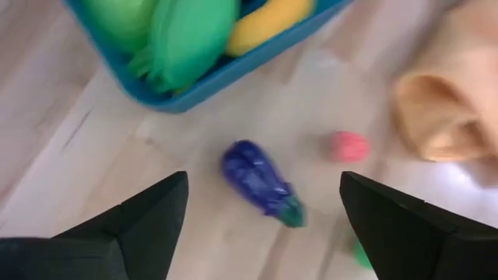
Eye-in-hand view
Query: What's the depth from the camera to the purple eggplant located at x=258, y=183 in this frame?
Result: 0.170 metres, roughly.
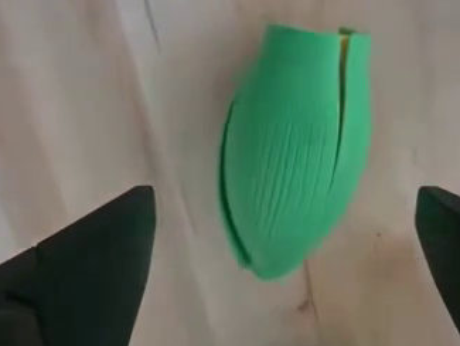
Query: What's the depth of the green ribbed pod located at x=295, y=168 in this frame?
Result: 0.139 metres, roughly.
